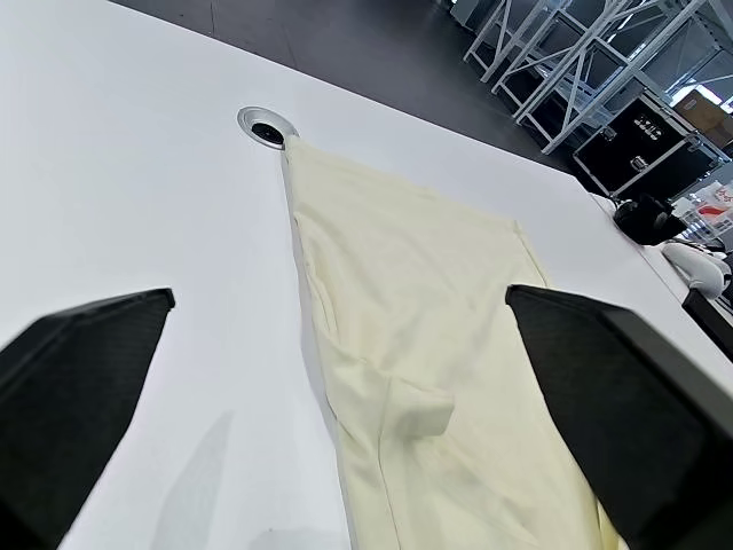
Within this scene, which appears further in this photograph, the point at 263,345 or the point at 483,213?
the point at 483,213

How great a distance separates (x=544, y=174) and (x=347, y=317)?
638mm

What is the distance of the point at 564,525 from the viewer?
228 millimetres

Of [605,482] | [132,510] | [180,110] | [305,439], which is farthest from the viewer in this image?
[180,110]

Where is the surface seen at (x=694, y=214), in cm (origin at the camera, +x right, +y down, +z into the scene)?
(78.7, -18.2, 82.4)

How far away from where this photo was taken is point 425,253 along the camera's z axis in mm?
344

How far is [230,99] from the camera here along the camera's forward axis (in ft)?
1.133

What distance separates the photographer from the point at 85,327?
0.065 meters

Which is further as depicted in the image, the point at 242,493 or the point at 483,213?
the point at 483,213

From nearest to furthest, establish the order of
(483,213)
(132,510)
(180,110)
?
1. (132,510)
2. (180,110)
3. (483,213)

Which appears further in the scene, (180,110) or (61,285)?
(180,110)

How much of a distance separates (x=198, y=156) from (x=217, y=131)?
44 millimetres

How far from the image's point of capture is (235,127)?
322 millimetres

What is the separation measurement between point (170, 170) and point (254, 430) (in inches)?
7.85

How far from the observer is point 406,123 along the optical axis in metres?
0.509

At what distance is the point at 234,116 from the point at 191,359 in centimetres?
25.1

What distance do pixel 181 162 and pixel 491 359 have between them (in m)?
0.295

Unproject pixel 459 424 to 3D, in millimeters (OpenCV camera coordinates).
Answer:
(64, 91, 237)

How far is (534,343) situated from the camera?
8.7 centimetres

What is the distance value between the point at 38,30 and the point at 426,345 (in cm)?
41.4

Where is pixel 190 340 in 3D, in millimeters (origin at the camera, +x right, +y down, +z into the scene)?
(-97, 28, 192)

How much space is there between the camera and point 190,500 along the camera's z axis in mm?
151

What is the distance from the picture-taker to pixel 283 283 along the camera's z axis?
24.2cm
